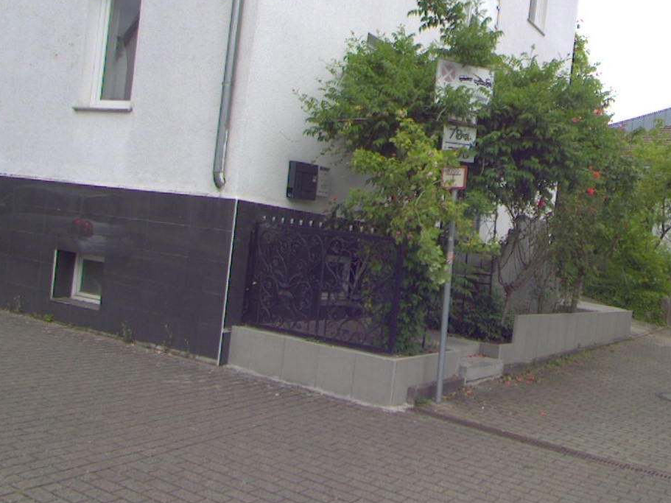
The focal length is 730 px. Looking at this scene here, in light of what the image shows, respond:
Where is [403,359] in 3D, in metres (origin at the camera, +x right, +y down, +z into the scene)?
(0.65, 0.97, 6.75)

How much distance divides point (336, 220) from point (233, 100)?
1.49m

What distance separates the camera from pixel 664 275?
647 inches

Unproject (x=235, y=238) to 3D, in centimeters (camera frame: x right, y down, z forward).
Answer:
(-93, -11, 715)

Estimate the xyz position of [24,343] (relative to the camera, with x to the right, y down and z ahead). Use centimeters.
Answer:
(-296, 86, 750)

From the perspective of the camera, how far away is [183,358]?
744cm

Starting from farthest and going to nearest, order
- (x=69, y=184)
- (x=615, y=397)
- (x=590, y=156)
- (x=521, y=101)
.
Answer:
(x=69, y=184) → (x=615, y=397) → (x=590, y=156) → (x=521, y=101)

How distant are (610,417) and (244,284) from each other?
149 inches

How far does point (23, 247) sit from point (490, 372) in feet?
18.2

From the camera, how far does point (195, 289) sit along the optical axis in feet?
24.3

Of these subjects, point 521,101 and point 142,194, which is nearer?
point 521,101

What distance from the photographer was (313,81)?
794 centimetres

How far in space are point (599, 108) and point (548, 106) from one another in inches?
26.0

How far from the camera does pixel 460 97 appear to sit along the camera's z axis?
6.01 metres

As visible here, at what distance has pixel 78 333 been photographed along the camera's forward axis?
8.31 meters

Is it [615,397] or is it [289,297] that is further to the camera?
[615,397]

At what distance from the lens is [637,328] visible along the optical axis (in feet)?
48.2

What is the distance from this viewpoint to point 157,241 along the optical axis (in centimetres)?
775

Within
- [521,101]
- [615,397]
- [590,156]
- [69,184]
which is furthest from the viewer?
[69,184]

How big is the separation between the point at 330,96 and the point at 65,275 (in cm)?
362

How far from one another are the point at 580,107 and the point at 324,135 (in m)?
2.57

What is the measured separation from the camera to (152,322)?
776 centimetres

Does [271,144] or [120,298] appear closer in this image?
[271,144]
